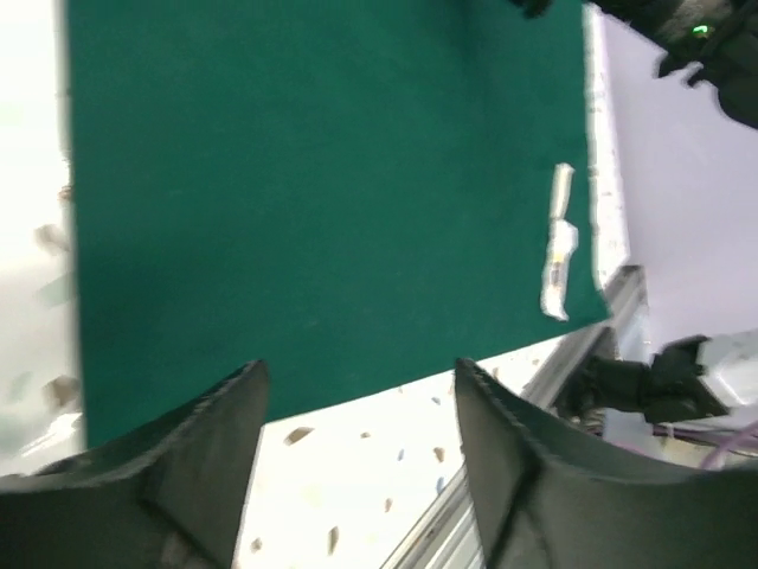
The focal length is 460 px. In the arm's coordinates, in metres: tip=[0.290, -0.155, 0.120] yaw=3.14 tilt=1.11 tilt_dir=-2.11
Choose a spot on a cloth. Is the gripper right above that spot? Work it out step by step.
Cloth: at (312, 183)
Spot straight below the gripper: (205, 344)
Gap right in the picture: about 0.063 m
Gap up in the picture: about 0.091 m
Picture right, in the arm's axes = (cos(yaw), sin(yaw)) = (cos(3.14), sin(3.14)) = (-1.000, 0.002)
Picture up, in the arm's axes = (-sin(yaw), cos(yaw)) = (-0.002, -1.000)
Move = gap right * picture right + gap up * picture up = 0.063 * (-1.000, 0.002) + 0.091 * (-0.002, -1.000) = (-0.063, -0.091) m
Target = tip + move = (0.290, -0.155) + (-0.063, -0.091) = (0.227, -0.246) m
Length of the move = sqrt((-0.063)^2 + (-0.091)^2) = 0.111 m
Lined up (within 0.02 m)? 0.111 >= 0.02, so no
